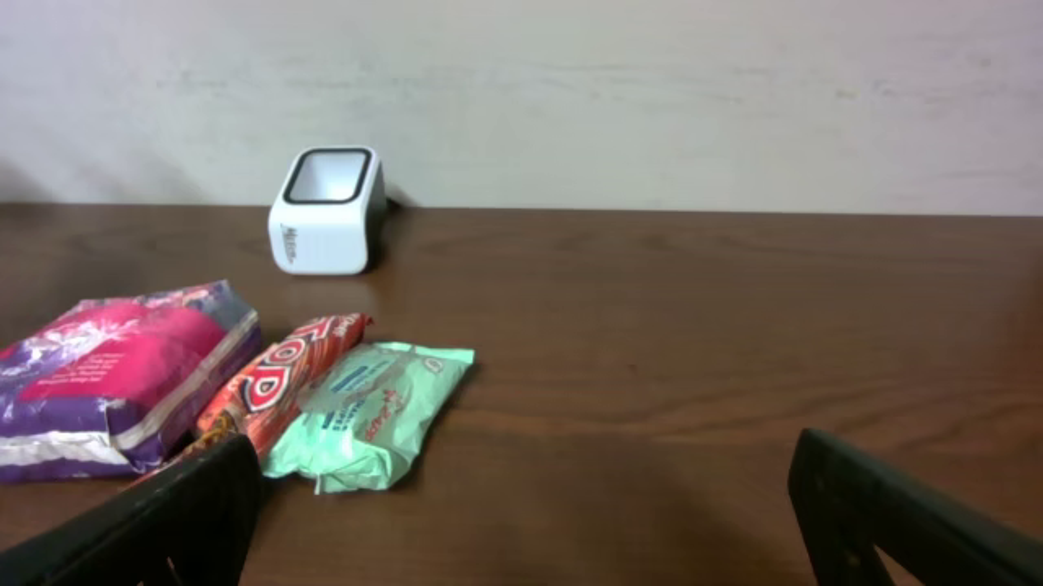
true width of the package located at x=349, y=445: 6.6 cm.
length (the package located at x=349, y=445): 10.7 cm.
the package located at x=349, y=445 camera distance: 27.3 cm.
